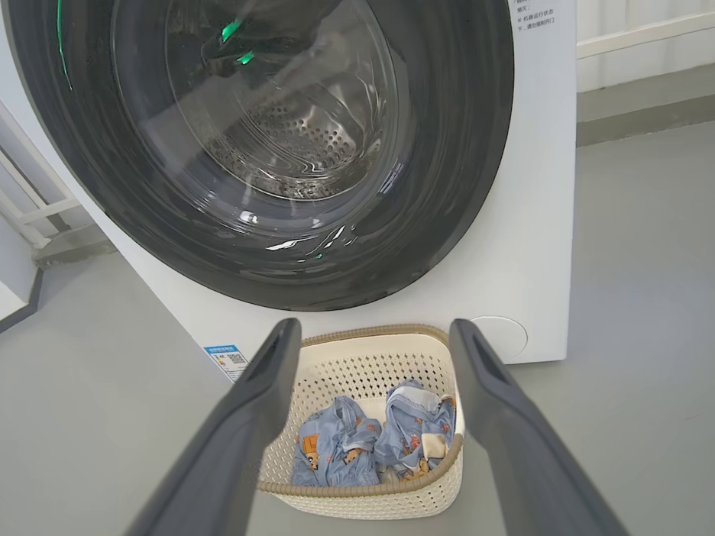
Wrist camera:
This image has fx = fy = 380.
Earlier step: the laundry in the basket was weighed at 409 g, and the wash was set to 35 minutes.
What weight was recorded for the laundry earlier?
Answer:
409 g
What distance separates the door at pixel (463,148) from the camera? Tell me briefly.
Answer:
That's 31.1 centimetres.
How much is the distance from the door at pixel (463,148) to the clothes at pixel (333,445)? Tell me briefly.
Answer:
Roughly 37.3 centimetres in a straight line.
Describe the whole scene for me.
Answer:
A white front-loading machine with a large dark-rimmed glass door stands on a plain grey floor. In front of it is a cream basket with small holes and a tan rim, holding blue patterned fabric. Two grey gripper fingers reach in from the bottom of the view.
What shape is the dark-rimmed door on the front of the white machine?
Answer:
Round
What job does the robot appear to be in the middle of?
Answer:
It seems to be doing laundry, moving clothes between a basket and a washing machine.
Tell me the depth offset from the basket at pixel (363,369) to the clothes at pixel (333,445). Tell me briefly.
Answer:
My estimate is -8.6 centimetres.
